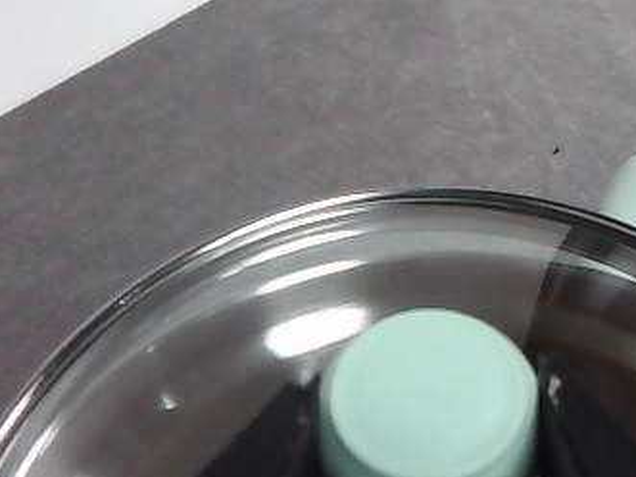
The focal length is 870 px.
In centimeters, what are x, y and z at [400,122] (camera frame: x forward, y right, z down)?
(48.3, 4.6, -6.5)

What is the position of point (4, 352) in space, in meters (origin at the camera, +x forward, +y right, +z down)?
(0.388, -0.128, 0.047)

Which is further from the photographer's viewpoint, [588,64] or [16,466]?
[588,64]

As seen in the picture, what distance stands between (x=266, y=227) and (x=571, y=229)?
7.0cm

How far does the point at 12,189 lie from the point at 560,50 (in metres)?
0.32

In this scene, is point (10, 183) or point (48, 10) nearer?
point (10, 183)

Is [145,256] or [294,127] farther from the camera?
[294,127]

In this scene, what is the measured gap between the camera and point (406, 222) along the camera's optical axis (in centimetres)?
20.4

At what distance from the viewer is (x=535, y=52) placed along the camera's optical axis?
523 millimetres

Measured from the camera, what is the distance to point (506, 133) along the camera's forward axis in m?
0.47

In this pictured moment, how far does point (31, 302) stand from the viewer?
40.8 centimetres

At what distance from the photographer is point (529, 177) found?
435 millimetres

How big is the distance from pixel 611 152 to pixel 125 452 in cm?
33.1

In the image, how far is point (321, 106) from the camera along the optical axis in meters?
0.50

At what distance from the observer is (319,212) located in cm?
20.4

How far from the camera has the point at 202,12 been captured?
1.970 feet

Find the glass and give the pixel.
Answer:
(183, 376)
